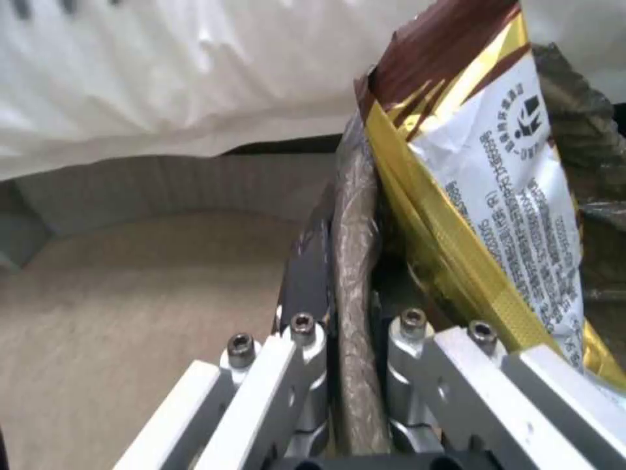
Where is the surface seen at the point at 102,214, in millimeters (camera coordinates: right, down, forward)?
(-473, -40, 716)

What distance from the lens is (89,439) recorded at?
0.479 m

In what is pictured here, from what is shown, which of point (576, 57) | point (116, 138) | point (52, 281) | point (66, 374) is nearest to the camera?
point (576, 57)

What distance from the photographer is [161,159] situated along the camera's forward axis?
0.665m

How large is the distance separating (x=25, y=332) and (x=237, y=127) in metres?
0.516

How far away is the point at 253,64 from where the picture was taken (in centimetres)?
38.2

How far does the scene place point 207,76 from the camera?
0.387 meters

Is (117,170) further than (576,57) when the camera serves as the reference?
Yes

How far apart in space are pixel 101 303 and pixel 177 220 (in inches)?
7.83

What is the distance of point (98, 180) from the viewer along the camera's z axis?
0.670 m

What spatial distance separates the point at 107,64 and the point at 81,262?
0.429 m

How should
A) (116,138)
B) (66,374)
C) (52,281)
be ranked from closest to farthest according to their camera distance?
(116,138) → (66,374) → (52,281)

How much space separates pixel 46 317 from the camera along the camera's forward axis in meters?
0.604

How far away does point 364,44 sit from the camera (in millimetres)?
370

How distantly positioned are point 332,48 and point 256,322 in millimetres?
374

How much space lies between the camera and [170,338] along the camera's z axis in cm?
57.0

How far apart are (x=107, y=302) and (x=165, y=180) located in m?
0.218

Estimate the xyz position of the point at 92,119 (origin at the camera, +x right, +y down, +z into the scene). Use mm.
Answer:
(-293, -119, 425)

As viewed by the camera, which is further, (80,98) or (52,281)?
(52,281)

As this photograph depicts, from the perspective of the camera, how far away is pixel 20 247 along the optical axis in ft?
2.189

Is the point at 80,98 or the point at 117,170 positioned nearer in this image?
the point at 80,98

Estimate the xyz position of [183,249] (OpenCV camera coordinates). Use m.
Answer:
(-0.277, 0.019, 0.690)

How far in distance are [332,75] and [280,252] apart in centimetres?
34.9
